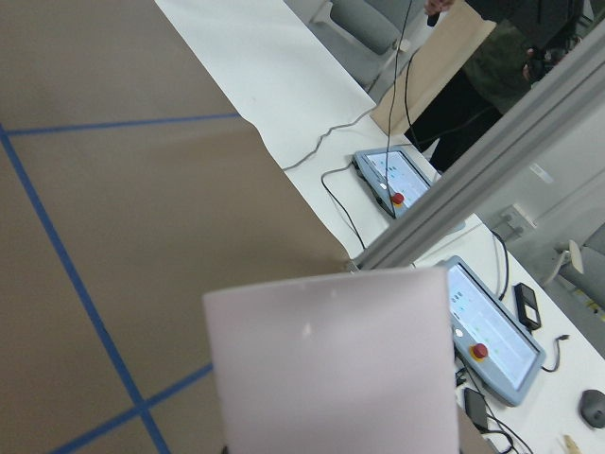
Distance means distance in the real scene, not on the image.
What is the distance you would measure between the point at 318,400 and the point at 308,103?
1.180 meters

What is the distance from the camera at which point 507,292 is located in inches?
43.69

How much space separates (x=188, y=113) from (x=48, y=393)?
1.659 ft

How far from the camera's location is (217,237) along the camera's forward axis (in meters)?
0.632

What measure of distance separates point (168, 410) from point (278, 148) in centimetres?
68.0

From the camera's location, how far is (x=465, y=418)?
64.8 cm

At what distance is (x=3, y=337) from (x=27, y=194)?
185 mm

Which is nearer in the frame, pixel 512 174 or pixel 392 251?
pixel 512 174

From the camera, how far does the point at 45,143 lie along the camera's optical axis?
1.929 feet

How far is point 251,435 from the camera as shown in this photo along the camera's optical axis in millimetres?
102

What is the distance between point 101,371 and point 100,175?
0.274 metres

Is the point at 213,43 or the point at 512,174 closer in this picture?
the point at 512,174

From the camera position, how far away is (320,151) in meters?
1.096

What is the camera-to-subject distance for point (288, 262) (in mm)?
669

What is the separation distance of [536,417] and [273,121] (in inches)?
34.18

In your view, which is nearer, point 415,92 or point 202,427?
point 202,427

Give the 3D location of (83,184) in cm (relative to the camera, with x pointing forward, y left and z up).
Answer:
(57.7, 29.1, 5.4)

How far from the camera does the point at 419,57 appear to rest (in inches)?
47.25

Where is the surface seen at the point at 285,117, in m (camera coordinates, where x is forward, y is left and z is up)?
(1.116, 0.045, 0.275)

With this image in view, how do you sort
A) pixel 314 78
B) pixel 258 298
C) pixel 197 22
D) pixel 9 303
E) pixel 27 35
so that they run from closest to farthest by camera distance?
1. pixel 258 298
2. pixel 9 303
3. pixel 27 35
4. pixel 197 22
5. pixel 314 78

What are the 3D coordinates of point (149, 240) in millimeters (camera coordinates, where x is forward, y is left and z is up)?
(574, 202, -20)

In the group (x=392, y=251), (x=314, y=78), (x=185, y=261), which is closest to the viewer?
(x=185, y=261)

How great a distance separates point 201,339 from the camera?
1.730 feet
